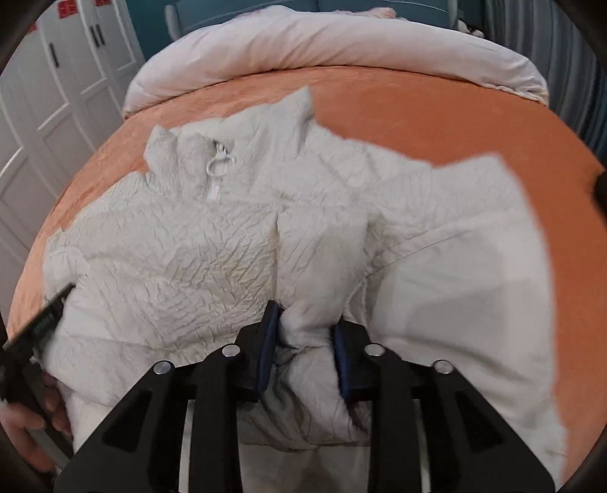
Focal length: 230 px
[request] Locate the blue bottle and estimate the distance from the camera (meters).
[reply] There isn't a blue bottle in this view.
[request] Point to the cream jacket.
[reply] column 213, row 265
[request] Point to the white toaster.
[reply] This image doesn't seem to have a white toaster in it.
